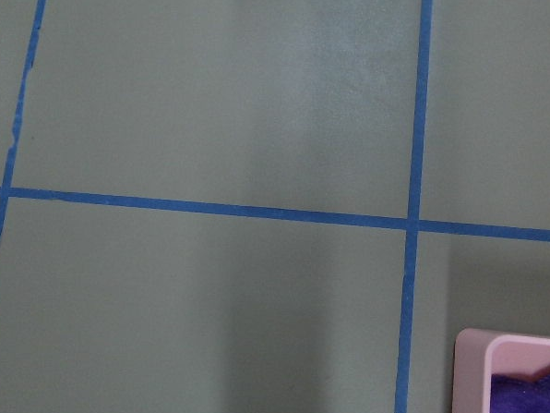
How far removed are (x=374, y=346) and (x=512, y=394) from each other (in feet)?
0.364

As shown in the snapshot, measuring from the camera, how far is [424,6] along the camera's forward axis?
40.4 cm

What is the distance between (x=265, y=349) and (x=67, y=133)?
29.2 cm

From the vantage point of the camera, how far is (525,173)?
1.212ft

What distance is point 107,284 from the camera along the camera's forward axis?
0.411 m

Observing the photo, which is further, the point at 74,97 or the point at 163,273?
the point at 74,97

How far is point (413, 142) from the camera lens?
15.25 inches

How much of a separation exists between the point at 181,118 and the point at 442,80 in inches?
9.86

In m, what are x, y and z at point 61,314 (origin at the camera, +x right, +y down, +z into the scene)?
(-0.206, 0.104, 0.413)

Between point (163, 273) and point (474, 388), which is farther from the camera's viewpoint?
point (163, 273)

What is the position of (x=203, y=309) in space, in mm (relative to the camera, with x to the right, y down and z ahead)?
(-66, 95, 394)

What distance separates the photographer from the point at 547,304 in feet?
1.157

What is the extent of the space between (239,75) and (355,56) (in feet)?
0.372

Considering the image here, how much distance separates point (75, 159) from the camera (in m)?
0.434

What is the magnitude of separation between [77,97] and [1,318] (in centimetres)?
23.2

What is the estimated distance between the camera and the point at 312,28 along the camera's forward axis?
417 mm

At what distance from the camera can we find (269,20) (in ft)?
1.395

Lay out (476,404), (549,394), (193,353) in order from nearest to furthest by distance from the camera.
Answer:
(476,404) < (549,394) < (193,353)

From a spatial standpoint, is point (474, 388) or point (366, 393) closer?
point (474, 388)

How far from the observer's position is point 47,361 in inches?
16.08

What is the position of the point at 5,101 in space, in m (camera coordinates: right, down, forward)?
(-0.284, -0.111, 0.455)

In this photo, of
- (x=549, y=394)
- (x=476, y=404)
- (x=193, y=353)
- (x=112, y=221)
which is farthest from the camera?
(x=112, y=221)

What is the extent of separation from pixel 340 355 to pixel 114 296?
21.8 cm
